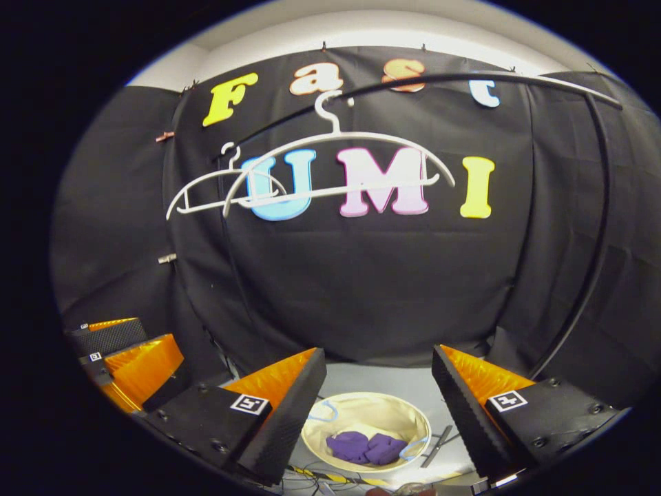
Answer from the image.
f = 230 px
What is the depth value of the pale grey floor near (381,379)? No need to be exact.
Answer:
103cm
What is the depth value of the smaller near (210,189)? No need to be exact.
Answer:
86cm
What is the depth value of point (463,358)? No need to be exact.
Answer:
10cm
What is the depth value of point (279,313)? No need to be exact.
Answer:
99cm
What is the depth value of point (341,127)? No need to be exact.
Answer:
72cm
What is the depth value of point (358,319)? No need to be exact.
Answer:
96cm
